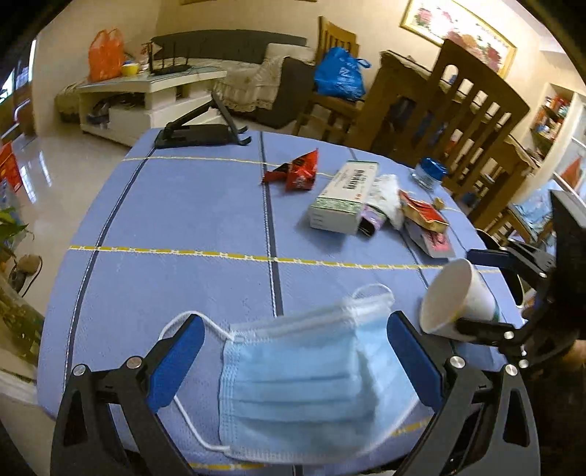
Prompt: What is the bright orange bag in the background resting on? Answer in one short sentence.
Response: The orange bag is resting on a low white table.

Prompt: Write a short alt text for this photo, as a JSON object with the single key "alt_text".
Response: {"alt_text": "A robot gripper's view of a dining table with a face mask and small packets on it, in a cluttered living room."}

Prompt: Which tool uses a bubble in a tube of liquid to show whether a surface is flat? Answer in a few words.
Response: A spirit level

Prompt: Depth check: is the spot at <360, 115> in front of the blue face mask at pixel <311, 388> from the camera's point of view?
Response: No

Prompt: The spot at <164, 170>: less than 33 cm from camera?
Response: Yes

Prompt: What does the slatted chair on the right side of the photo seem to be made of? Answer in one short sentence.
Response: The chair seems to be made of wood.

